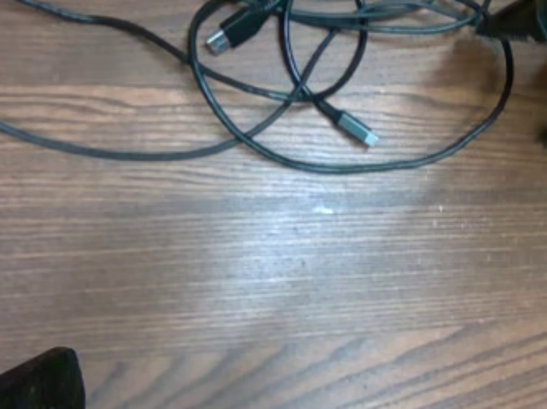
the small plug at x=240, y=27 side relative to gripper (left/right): left
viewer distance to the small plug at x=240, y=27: 0.34 m
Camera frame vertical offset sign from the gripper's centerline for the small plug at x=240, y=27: up
